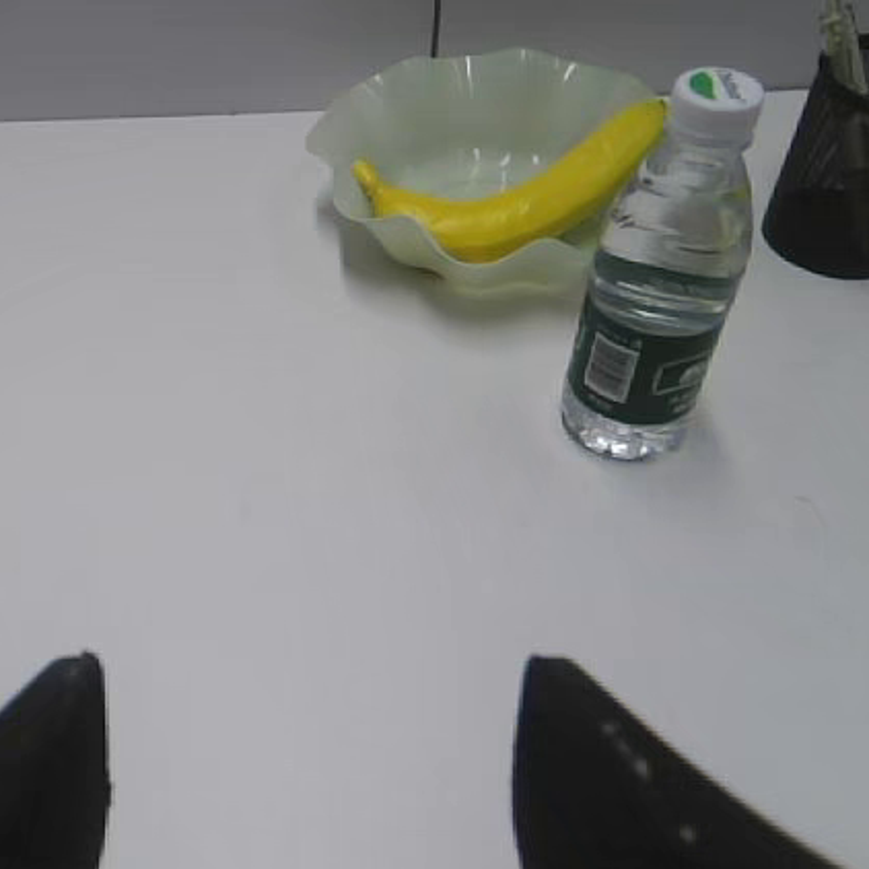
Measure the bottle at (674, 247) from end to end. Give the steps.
Actual size: about 17.2 cm
Edge pixels: (605, 455), (733, 70)
Size in the image = sqrt((733 - 605)^2 + (455 - 70)^2) = 406 px
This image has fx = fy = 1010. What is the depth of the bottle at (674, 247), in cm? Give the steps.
Depth = focal length * actual size / size in the image = 1010 * 17.2 / 406 = 42.8 cm
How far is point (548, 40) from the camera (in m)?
0.68
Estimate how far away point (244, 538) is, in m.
0.45
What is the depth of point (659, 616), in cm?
41.4
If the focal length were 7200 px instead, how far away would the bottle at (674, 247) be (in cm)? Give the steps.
Depth = focal length * actual size / size in the image = 7200 * 17.2 / 406 = 305.0 cm
